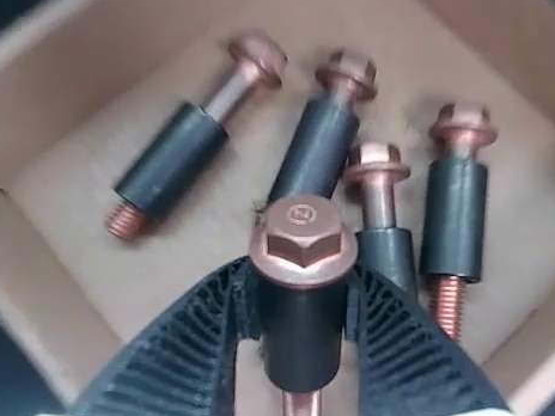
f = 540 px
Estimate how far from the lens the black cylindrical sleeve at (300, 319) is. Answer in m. Looks like 0.120 m.
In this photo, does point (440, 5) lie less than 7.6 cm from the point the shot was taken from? Nope
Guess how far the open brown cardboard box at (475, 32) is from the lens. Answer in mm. Close to 172 mm.
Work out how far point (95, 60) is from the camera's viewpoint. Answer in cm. About 16.8 cm.
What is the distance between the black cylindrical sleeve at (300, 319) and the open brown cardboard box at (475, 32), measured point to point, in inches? The distance is about 4.5 in.
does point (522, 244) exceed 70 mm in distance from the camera Yep
